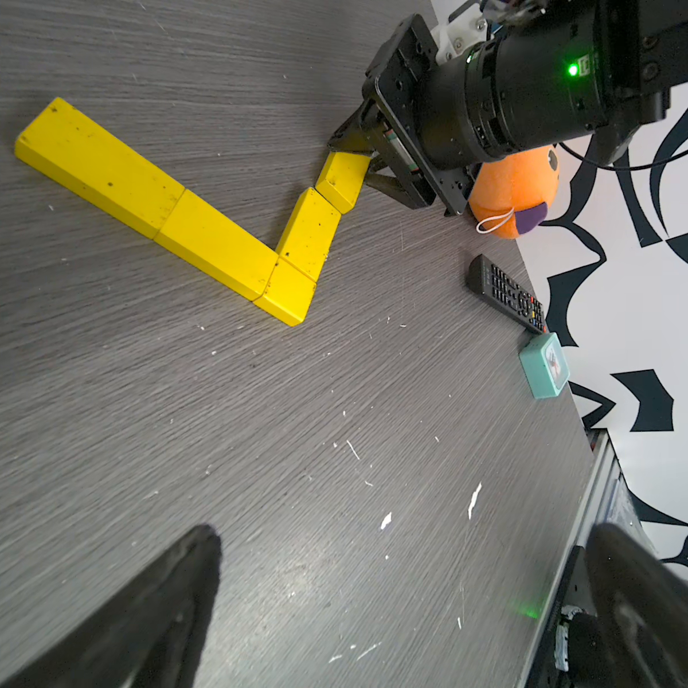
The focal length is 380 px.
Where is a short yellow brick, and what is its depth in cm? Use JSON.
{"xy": [309, 233], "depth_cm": 26.5}
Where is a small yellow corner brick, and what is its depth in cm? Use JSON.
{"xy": [287, 292], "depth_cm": 24.3}
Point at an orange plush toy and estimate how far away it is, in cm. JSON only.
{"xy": [513, 191], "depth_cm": 38.3}
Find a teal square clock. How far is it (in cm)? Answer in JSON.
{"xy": [544, 364], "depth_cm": 46.2}
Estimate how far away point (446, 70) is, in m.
0.207
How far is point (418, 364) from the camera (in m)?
0.343
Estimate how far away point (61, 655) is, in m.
0.060
